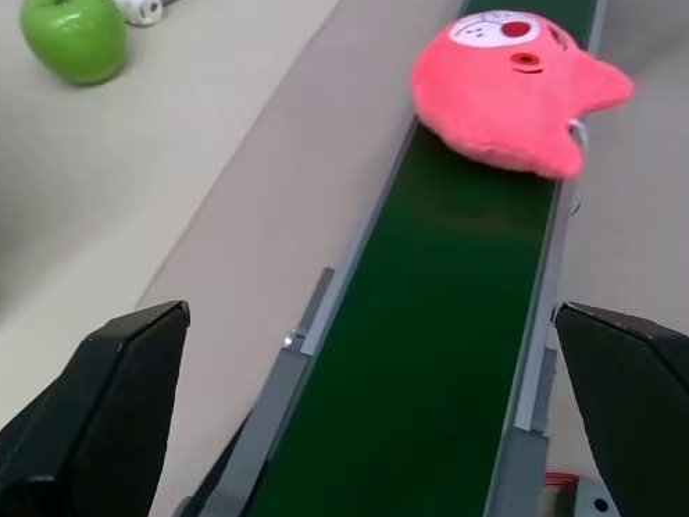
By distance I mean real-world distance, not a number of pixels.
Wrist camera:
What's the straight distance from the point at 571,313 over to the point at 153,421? It comes to 2.9 in.
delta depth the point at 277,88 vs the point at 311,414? Something like 9.5 in.
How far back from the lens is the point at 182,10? 20.0 in.
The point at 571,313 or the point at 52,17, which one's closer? That would be the point at 571,313.
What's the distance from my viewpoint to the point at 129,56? 18.5 in, roughly.
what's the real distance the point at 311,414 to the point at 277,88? I get 12.4 in.
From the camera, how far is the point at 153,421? Somewhere near 3.1 in.
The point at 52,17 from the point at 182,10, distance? My estimate is 5.3 in.
